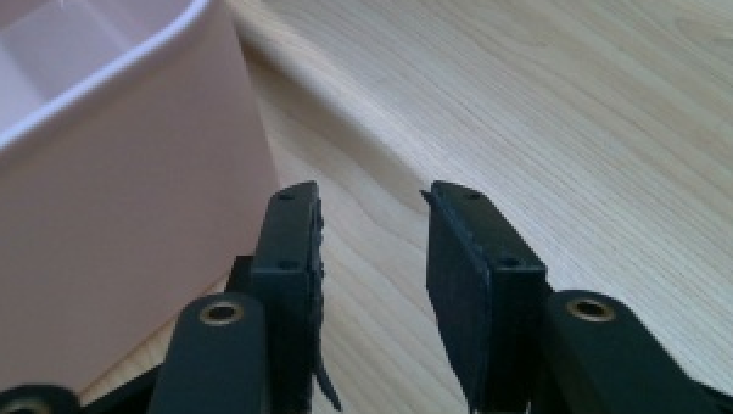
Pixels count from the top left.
(1) Of the point at x=25, y=359 and the box wall at pixel x=35, y=261, which one is farther from the camera? Format: JSON
Solution: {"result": "point at x=25, y=359"}
(2) What is the distance between the camera and the point at x=171, y=147? Report lengths in millimetres. Format: JSON
Solution: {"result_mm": 136}
(3) How much deeper does the point at x=624, y=113 sit in the image than the point at x=208, y=317? Report lengths in millimetres. Format: JSON
Solution: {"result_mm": 179}
(4) Find the real distance, not the image one, between the point at x=208, y=317 and the box wall at pixel x=35, y=261. Report lengths in millimetres. Format: JSON
Solution: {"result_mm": 86}
(5) For the log: distance between the point at x=624, y=113 and the point at x=25, y=359? Report lengths in millimetres. Format: JSON
Solution: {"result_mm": 253}
